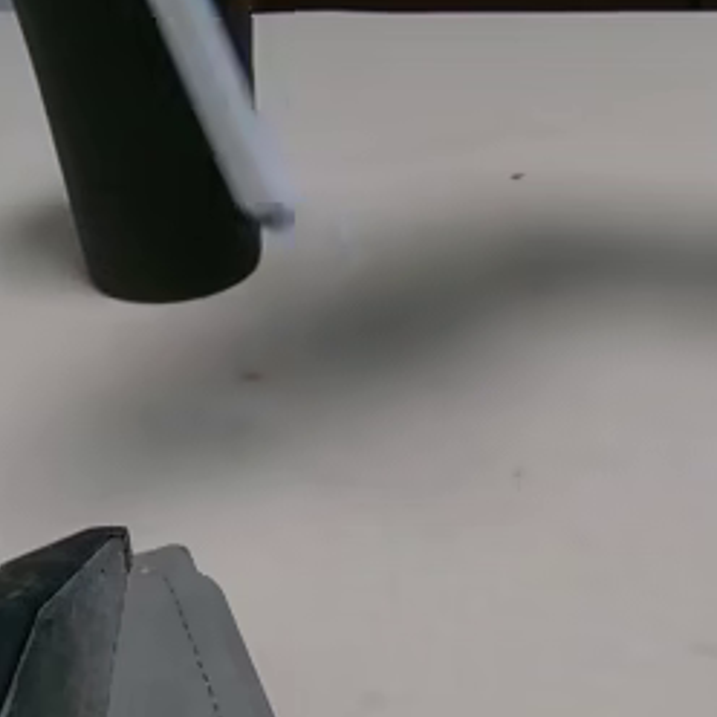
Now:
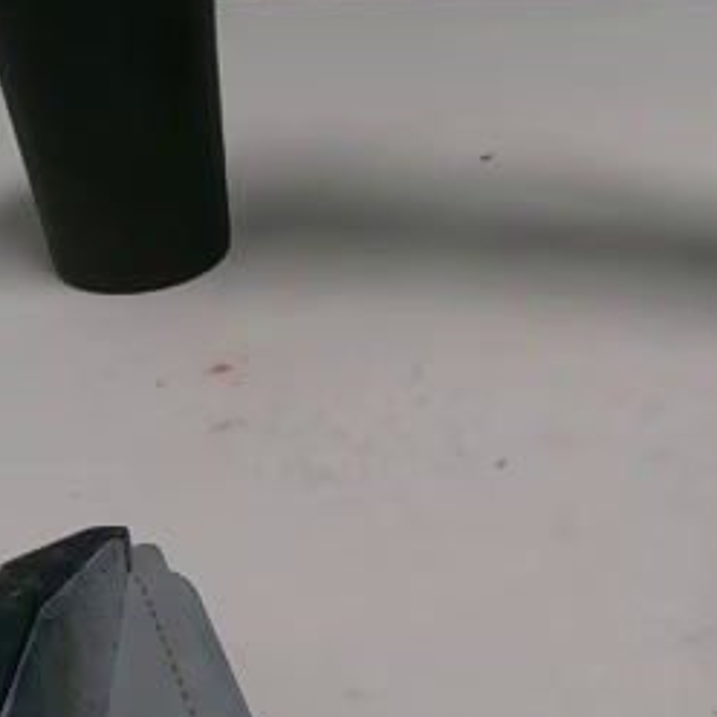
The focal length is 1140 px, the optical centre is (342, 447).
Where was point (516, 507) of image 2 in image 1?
[536, 519]
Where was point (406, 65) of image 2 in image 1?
[437, 83]
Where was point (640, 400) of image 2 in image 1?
[661, 417]
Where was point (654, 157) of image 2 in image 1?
[682, 179]
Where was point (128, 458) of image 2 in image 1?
[157, 463]
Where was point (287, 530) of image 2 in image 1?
[311, 536]
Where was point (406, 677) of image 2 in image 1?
[424, 682]
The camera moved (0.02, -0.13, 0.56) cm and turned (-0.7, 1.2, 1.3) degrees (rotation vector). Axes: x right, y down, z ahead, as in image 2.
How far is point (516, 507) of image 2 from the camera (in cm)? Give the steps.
Match in image 1: (536, 519)
Lens distortion: small
Without the rotation = (536, 519) rotated by (0.7, -1.2, -1.3) degrees = (513, 501)
Disparity in y = 501 - 507 = -6 px, too small to triangulate
Depth by eye ≈ 26.1 cm
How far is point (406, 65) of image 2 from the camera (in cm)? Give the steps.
Match in image 1: (437, 83)
Lens distortion: small
Without the rotation = (437, 83) rotated by (0.7, -1.2, -1.3) degrees = (405, 66)
Disparity in x = 405 - 406 = -1 px, too small to triangulate
Depth by eye ≈ 53.9 cm
